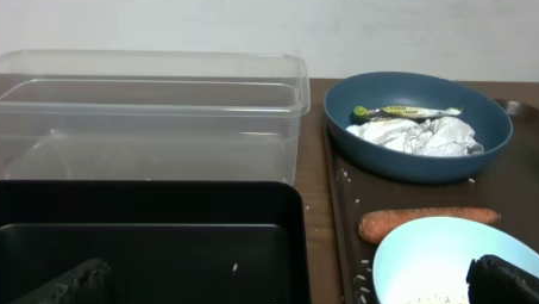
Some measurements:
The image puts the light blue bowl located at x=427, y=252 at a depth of 26.8 centimetres.
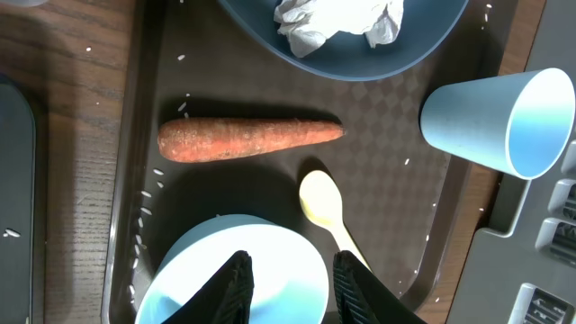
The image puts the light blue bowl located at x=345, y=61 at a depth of 18.9 centimetres.
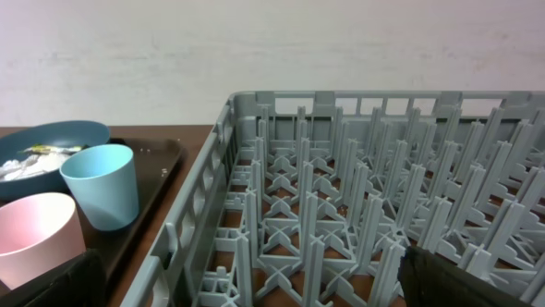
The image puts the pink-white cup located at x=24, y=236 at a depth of 27.4 centimetres.
